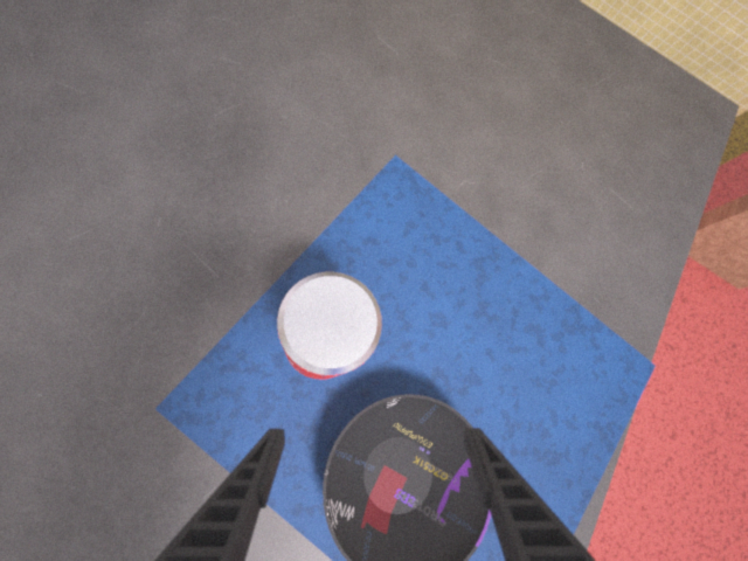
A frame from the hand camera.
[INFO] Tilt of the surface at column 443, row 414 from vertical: 32 deg
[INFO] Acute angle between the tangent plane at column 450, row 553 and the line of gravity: 33 deg
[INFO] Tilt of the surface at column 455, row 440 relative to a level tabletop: 50 deg
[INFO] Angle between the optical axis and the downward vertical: 18 deg
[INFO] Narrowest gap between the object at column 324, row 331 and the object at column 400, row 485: 0.032 m
